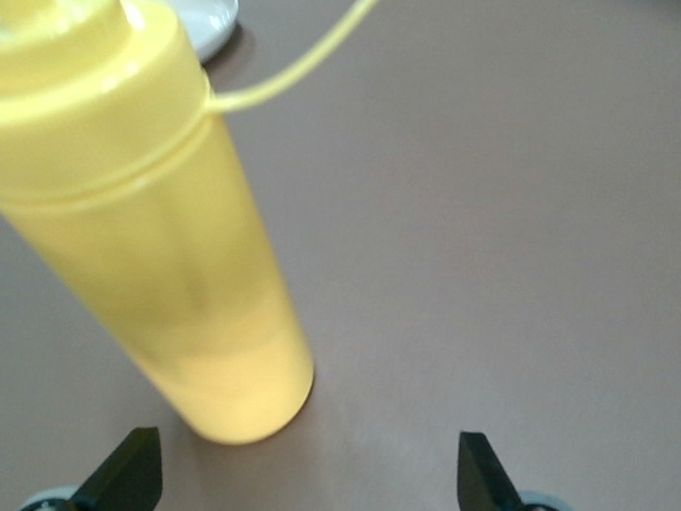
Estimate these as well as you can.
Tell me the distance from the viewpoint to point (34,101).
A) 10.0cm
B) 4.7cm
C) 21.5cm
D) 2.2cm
A) 10.0cm

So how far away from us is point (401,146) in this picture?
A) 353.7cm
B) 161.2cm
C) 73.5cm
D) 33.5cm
D) 33.5cm

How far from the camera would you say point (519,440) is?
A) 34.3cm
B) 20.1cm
B) 20.1cm

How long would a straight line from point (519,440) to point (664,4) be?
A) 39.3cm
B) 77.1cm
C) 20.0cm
A) 39.3cm

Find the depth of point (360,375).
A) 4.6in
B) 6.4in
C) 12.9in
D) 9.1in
D) 9.1in

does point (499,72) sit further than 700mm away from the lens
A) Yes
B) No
B) No

